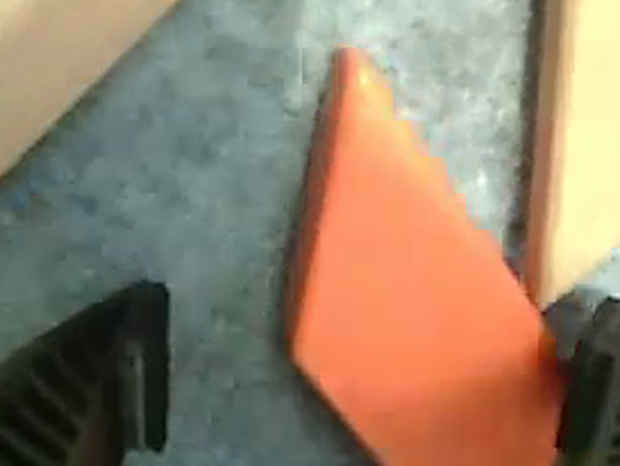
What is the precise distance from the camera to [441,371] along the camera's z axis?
0.12 meters

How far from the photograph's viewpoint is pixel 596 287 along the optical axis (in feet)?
0.42

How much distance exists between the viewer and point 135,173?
118 mm

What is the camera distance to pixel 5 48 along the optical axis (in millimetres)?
103

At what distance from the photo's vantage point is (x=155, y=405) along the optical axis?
0.11 metres

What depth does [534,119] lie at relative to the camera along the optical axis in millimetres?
117

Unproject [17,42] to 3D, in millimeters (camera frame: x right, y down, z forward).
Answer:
(-30, -20, 103)

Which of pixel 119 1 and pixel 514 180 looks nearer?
pixel 119 1

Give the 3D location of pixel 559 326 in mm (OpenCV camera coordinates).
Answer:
(30, 11, 130)

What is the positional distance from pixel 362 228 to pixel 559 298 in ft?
0.10

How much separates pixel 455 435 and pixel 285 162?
0.04m

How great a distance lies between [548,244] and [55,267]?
57 mm

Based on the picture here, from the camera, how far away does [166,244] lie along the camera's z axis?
0.12m

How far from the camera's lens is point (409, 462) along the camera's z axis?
0.13m

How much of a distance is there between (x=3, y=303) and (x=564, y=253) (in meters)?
0.07

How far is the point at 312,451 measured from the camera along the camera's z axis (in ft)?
0.45

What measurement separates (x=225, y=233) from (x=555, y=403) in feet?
0.14

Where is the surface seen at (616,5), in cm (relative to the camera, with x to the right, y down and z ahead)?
(3.0, -2.2, 10.1)

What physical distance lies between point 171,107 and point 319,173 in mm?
18
